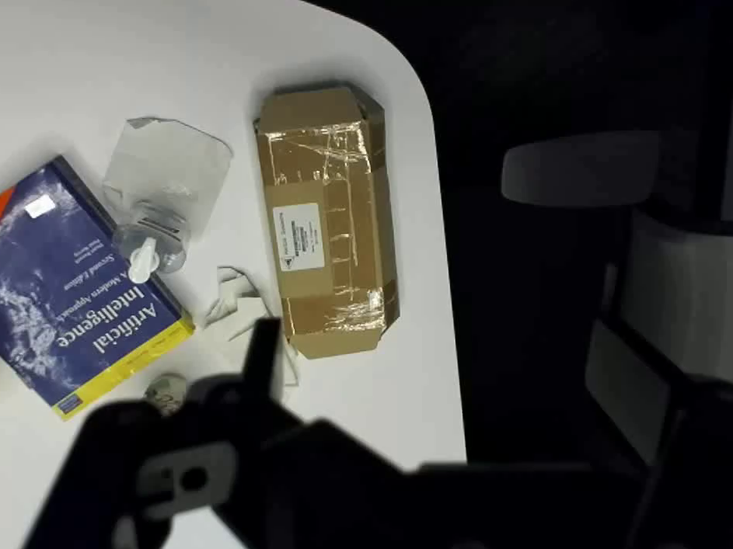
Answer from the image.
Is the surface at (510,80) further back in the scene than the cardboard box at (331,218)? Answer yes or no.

yes

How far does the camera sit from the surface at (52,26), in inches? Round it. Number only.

22

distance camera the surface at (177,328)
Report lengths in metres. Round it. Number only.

0.65

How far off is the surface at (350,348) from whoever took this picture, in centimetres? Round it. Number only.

70

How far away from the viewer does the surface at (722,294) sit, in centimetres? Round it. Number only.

92

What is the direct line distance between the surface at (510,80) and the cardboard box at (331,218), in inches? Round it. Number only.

46

